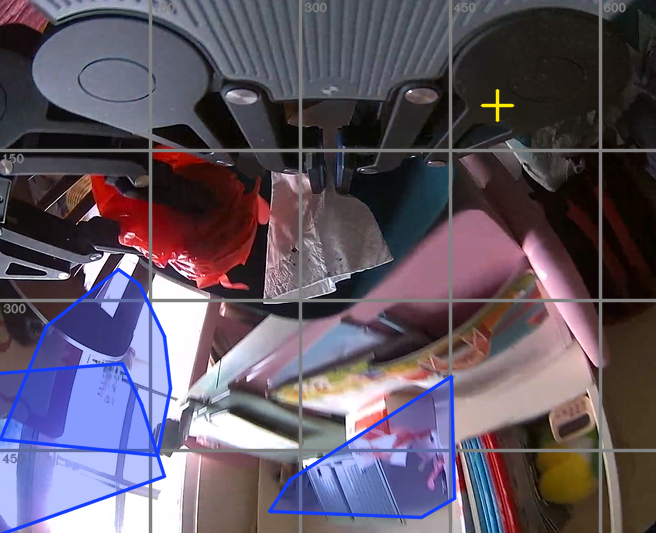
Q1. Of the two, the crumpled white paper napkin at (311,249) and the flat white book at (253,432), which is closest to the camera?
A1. the crumpled white paper napkin

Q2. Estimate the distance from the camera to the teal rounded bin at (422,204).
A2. approximately 21.4 cm

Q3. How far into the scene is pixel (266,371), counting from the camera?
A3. approximately 40.3 cm

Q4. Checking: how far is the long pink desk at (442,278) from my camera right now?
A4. approximately 25.5 cm

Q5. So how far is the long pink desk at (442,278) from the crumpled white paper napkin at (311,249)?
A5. approximately 15.0 cm

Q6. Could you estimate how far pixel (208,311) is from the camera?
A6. approximately 126.1 cm

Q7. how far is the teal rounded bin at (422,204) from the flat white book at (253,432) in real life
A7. approximately 54.0 cm

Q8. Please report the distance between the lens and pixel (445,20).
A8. approximately 3.6 cm

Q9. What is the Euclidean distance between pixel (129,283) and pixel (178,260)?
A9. approximately 40.0 cm

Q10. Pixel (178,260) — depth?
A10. approximately 14.4 cm

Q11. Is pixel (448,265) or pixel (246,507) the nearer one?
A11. pixel (448,265)

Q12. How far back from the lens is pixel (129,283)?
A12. approximately 44.0 cm

